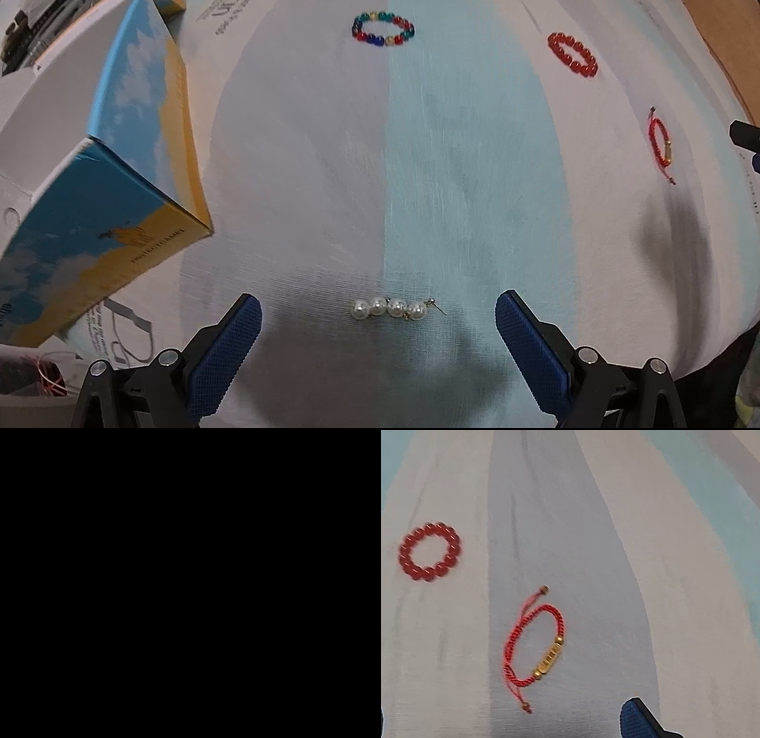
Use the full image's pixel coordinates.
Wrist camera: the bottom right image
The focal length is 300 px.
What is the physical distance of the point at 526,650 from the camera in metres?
0.247

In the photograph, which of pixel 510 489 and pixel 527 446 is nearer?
pixel 510 489

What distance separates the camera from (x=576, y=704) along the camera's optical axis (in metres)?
0.229

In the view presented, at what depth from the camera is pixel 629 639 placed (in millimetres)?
267

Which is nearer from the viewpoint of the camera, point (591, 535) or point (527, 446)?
point (591, 535)

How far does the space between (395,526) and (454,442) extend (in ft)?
0.684

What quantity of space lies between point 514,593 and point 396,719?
6.20 inches

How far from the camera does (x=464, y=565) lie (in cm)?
28.6

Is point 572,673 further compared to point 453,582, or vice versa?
point 453,582

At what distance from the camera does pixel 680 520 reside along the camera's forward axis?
1.220ft

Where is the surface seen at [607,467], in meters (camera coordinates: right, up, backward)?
(0.061, 0.172, -0.415)

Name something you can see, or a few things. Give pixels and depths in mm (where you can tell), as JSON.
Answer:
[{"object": "gold tube bead", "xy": [549, 658], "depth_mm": 244}, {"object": "red round-bead bracelet", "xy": [431, 551]}]

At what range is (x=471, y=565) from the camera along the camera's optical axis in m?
0.287

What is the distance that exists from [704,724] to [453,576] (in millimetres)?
283

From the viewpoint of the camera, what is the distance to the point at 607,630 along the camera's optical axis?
26.9 cm

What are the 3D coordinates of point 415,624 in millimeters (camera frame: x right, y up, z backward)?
(-142, -36, -243)

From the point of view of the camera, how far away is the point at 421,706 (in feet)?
0.675

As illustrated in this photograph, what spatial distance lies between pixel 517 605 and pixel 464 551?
8.7 centimetres
